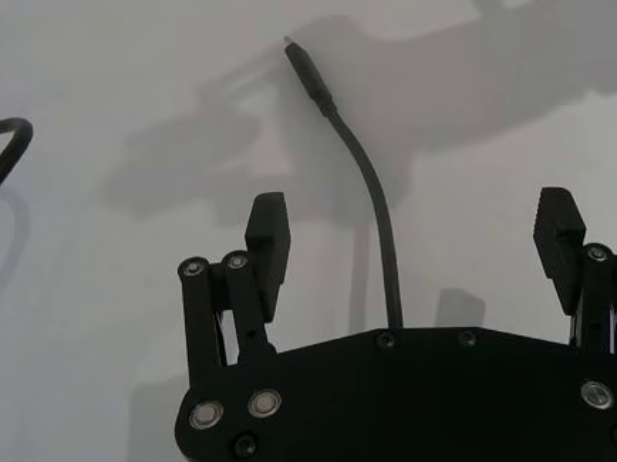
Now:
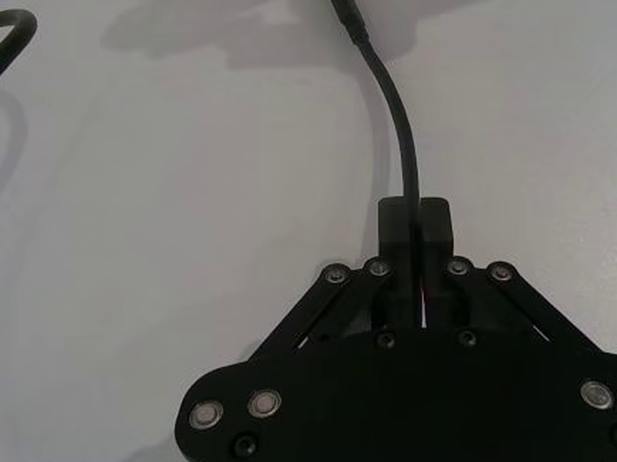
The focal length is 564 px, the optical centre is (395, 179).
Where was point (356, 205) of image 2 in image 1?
[336, 267]
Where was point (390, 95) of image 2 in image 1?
[360, 162]
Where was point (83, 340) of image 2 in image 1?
[92, 419]
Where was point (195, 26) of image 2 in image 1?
[178, 113]
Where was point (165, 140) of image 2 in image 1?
[157, 222]
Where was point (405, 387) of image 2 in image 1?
on the gripper
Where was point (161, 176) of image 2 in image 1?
[155, 257]
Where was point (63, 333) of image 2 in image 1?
[73, 414]
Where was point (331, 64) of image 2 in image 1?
[305, 138]
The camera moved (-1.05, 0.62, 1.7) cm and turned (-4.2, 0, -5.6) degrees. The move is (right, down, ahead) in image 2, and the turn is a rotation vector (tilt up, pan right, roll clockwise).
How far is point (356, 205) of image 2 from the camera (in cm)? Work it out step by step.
Same point in image 1: (336, 267)
Lens distortion: small
With the camera's turn undone = (336, 267) rotated by (4.2, 0, 5.6) degrees = (330, 219)
Shift in x = 330 - 356 = -26 px
Pixels from centre = 330 - 395 = -65 px
Depth = (focal length * move right - pixels from centre * move ahead) / shift = (564 * (-1.05) - (-65) * 1.7) / (-26) = (-592.2 - (-110.5)) / (-26) = -481.7 / (-26) = 18.5 cm
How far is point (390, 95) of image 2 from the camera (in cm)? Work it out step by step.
Same point in image 1: (360, 162)
Lens distortion: small
With the camera's turn undone = (360, 162) rotated by (4.2, 0, 5.6) degrees = (364, 117)
Shift in x = 364 - 390 = -26 px
Pixels from centre = 364 - 395 = -31 px
Depth = (focal length * move right - pixels from centre * move ahead) / shift = (564 * (-1.05) - (-31) * 1.7) / (-26) = (-592.2 - (-52.7)) / (-26) = -539.5 / (-26) = 20.8 cm
